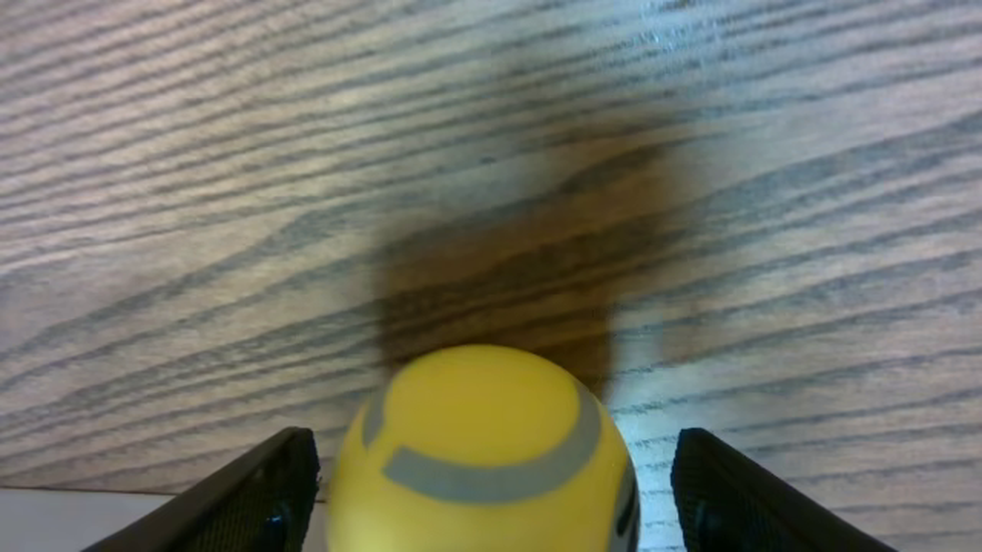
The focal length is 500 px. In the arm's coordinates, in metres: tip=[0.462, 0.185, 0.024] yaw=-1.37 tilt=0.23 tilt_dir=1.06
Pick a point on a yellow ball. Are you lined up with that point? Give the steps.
Yellow ball: at (482, 466)
Spot straight below the gripper: (485, 456)
Gap right in the image ≈ 0.003 m
Gap up in the image ≈ 0.011 m (measured parallel to the ground, though from here the point appears below the landing spot)
Image right, in the arm's axes = (cos(yaw), sin(yaw)) = (cos(-1.37), sin(-1.37)) = (0.199, -0.980)
Image up, in the arm's axes = (-sin(yaw), cos(yaw)) = (0.980, 0.199)
Move = gap right · image right + gap up · image up = 0.003 · (0.199, -0.980) + 0.011 · (0.980, 0.199) = (0.011, -0.001) m
Target = tip + move = (0.462, 0.185) + (0.011, -0.001) = (0.473, 0.184) m
Distance to move = √(0.011² + (-0.001)²) = 0.011 m
Lined up (within 0.02 m)? 0.011 < 0.02, so yes
